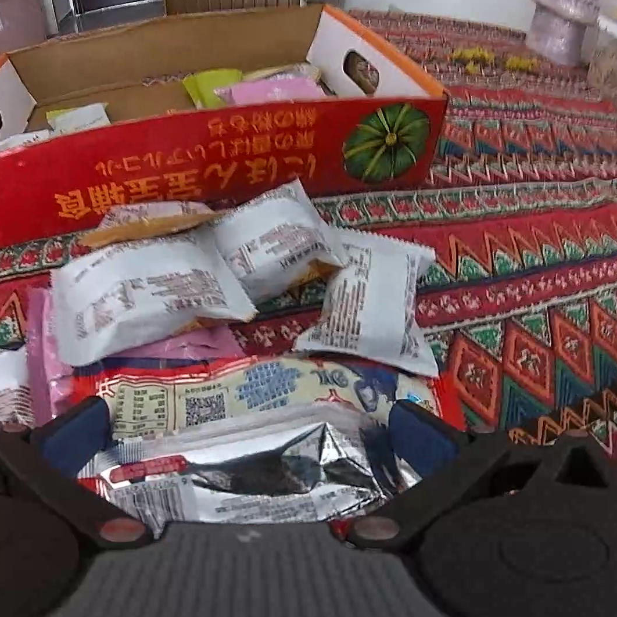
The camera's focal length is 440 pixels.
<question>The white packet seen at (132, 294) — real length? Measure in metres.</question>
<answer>0.076</answer>
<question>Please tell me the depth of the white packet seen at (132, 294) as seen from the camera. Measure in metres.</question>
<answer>0.168</answer>
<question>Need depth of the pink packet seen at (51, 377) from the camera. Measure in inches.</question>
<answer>6.5</answer>
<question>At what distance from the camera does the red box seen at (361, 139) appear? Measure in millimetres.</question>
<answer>234</answer>
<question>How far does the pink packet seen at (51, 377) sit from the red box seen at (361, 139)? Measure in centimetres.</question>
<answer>20.4</answer>
